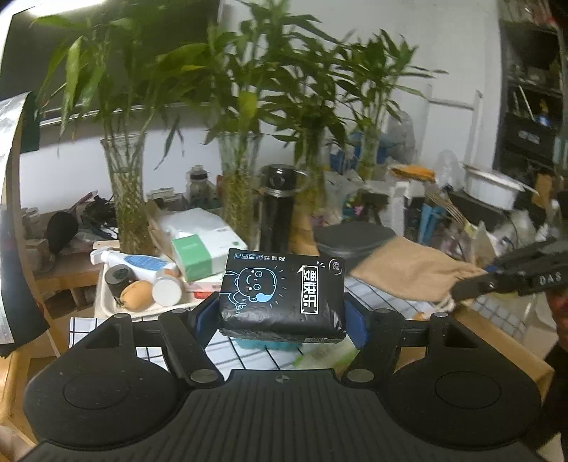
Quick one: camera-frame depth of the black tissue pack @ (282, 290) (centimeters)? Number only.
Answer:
13.9
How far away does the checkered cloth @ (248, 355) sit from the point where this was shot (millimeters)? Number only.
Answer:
380
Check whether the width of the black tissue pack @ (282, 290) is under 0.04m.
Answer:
No.
